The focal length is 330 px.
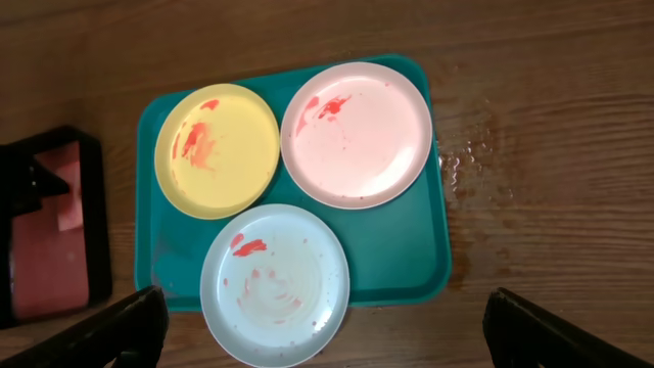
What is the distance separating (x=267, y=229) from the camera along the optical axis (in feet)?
1.389

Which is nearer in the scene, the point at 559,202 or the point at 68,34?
the point at 559,202

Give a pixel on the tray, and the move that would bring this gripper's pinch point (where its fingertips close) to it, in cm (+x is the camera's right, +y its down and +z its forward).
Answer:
[404, 257], offset (9.5, 5.3, 29.6)

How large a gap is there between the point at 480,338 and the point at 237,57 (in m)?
0.480

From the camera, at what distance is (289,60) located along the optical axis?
1.525 feet

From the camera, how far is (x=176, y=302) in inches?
17.36

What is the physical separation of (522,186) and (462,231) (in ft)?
0.277

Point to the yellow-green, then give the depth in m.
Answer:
(217,149), 0.461 m

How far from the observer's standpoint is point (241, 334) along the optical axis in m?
0.401

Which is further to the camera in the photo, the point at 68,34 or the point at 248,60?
the point at 68,34

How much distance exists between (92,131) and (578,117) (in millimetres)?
675

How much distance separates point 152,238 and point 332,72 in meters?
0.339

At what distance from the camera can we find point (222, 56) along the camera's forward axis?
49.1 centimetres

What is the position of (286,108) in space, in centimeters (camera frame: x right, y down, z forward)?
(-5.1, -10.1, 45.3)

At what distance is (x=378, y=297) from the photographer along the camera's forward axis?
1.271 feet

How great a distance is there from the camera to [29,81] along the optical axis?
22.48 inches

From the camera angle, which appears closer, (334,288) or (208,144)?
(334,288)

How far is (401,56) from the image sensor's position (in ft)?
1.366

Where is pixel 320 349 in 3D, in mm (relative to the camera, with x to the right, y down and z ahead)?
(-4, 190, 377)
